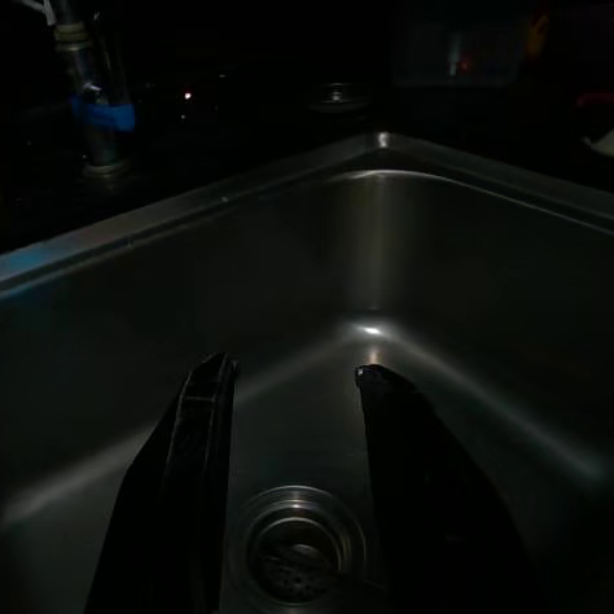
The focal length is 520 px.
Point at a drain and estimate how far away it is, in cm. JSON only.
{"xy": [298, 538], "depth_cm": 41.5}
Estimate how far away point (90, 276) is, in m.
0.376
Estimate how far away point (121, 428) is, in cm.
44.5
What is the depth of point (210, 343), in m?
0.459
